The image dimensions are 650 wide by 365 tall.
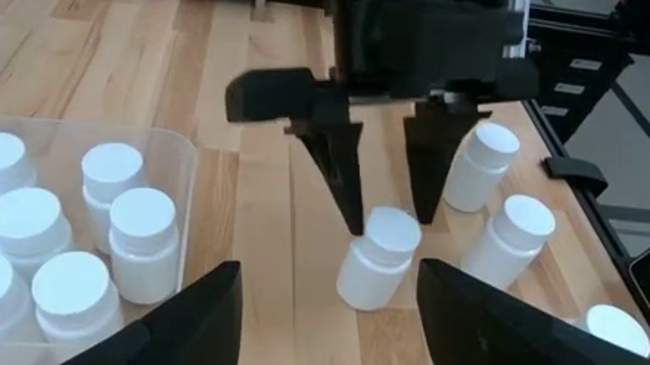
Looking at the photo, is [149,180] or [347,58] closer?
[347,58]

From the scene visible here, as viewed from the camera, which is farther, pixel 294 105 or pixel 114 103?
pixel 114 103

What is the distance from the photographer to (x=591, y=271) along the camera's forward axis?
0.403m

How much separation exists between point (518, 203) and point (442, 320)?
0.874ft

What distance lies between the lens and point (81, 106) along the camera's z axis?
0.417 m

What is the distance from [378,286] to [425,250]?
85mm

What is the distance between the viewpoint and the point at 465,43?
0.228 meters

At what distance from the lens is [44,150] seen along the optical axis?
0.985 feet

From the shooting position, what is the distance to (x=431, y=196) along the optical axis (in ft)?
1.018

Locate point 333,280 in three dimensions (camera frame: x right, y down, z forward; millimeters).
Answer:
(6, 71, 343)

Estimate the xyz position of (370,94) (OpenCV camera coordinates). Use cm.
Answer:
(2.5, -5.0, 27.7)

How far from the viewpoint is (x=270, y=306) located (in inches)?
12.50

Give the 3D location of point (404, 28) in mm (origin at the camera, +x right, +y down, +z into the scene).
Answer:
(38, -74, 235)

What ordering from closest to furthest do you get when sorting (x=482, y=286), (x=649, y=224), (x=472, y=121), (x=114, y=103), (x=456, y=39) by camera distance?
1. (x=482, y=286)
2. (x=456, y=39)
3. (x=472, y=121)
4. (x=114, y=103)
5. (x=649, y=224)

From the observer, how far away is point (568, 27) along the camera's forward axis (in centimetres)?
69.7

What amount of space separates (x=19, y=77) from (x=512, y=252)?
0.447 meters

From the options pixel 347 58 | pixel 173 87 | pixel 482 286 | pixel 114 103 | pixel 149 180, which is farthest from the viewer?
pixel 173 87

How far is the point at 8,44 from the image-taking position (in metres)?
0.457

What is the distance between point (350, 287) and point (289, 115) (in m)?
0.130

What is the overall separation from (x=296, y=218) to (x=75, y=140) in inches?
6.64

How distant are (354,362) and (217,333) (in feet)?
0.791

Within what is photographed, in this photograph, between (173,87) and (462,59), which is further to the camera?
(173,87)

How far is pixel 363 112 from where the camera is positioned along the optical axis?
0.497 metres
